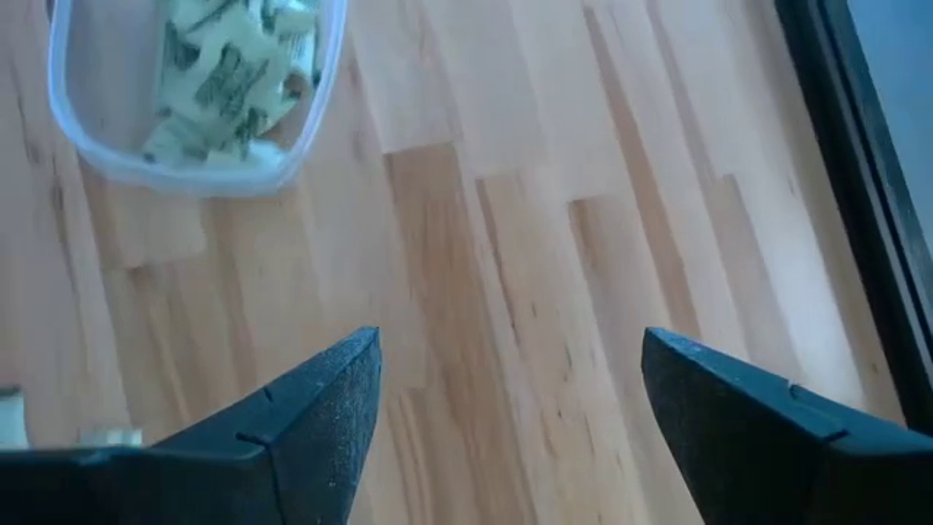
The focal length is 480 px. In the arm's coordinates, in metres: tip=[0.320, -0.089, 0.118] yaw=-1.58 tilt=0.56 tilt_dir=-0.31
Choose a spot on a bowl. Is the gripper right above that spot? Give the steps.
Bowl: at (191, 88)
Going straight down, the gripper lands at: (446, 345)
Offset right in the image ≈ -0.117 m
Offset up in the image ≈ 0.109 m
Image right, in the arm's axes = (cos(yaw), sin(yaw)) = (cos(-1.58), sin(-1.58)) = (-0.009, -1.000)
Image up, in the arm's axes = (-sin(yaw), cos(yaw)) = (1.000, -0.009)
Move = offset right · image right + offset up · image up = -0.117 · (-0.009, -1.000) + 0.109 · (1.000, -0.009) = (0.110, 0.116) m
New position = tip + move = (0.320, -0.089) + (0.110, 0.116) = (0.430, 0.027) m
Length of the move = √(0.110² + 0.116²) = 0.160 m
Lined up (within 0.02 m)? 0.160 ≥ 0.02, so no
